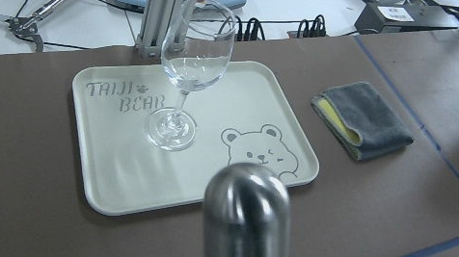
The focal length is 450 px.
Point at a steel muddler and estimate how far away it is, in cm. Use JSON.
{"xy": [247, 222], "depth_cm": 13.4}
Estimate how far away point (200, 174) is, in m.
0.558
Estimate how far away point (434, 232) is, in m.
0.589
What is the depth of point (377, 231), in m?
0.568
